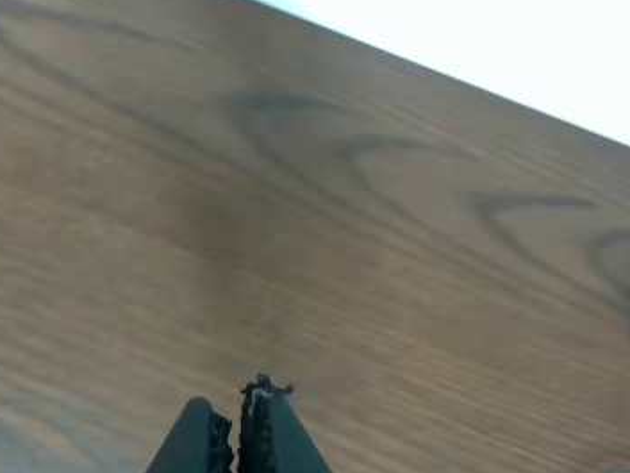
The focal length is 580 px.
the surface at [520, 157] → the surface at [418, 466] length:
24.6 centimeters.
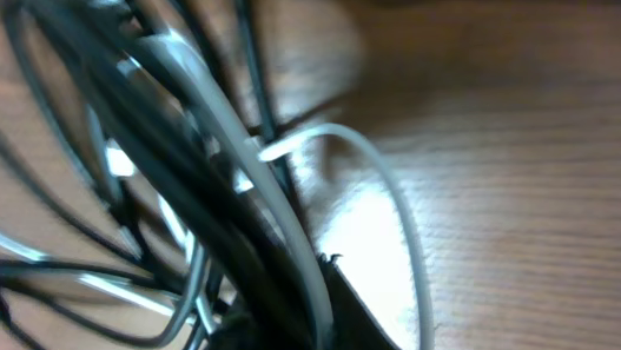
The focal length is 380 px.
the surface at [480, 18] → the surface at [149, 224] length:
12.9 centimeters.
